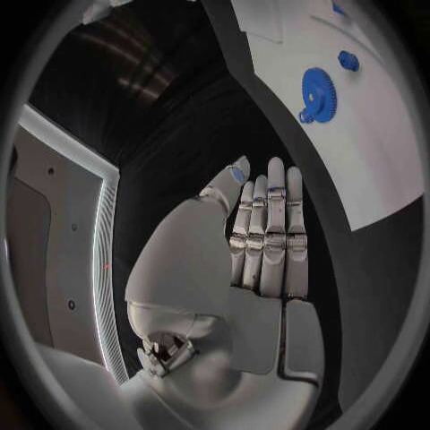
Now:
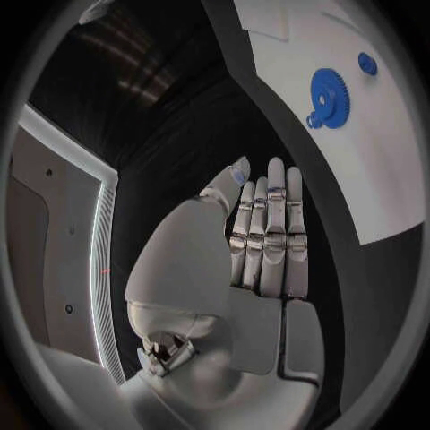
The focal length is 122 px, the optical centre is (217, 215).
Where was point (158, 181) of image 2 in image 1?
[159, 178]
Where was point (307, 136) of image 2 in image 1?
[301, 131]
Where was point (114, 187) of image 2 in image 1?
[115, 185]
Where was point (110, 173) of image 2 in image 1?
[111, 170]
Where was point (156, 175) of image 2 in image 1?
[157, 172]
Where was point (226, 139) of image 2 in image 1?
[225, 136]
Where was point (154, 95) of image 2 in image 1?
[155, 92]
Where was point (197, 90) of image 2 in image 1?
[197, 88]
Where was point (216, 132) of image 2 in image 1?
[216, 129]
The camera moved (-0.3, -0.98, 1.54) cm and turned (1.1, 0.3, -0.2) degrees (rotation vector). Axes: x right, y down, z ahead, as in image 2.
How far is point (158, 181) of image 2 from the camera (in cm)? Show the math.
In image 1: (159, 178)
Lens distortion: too large to triangulate
Depth ~ 95.7 cm
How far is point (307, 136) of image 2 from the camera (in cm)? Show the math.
In image 1: (301, 131)
Lens distortion: too large to triangulate
Depth ~ 17.5 cm
